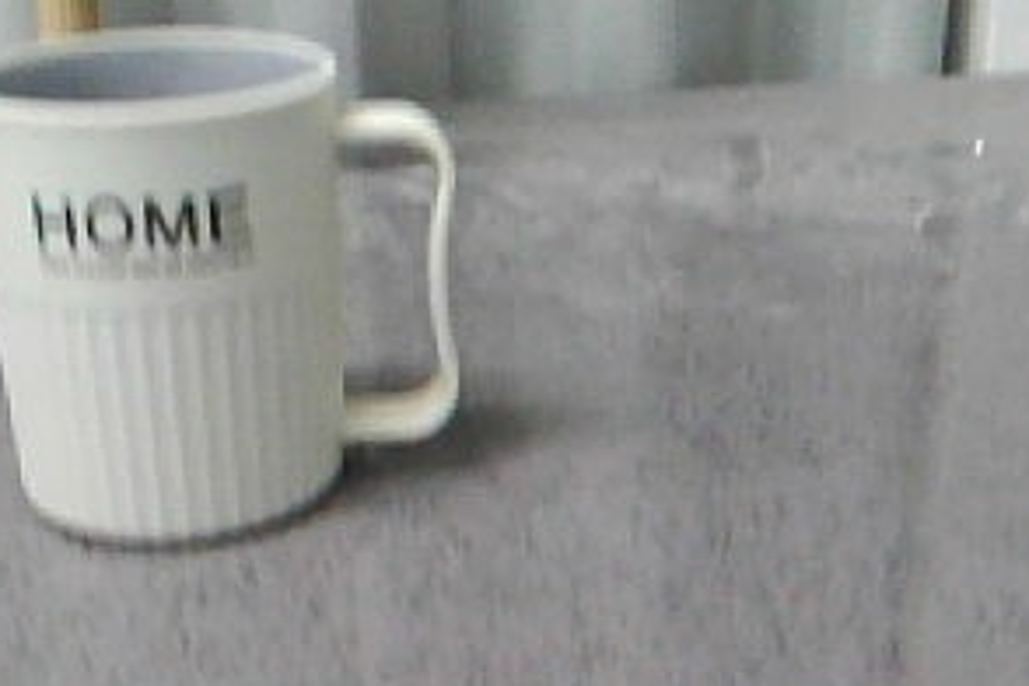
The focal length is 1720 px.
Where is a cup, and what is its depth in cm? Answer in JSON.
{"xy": [152, 162], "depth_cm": 34.6}
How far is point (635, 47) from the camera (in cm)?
79.2
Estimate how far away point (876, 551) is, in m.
0.381
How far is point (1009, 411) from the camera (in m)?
0.449
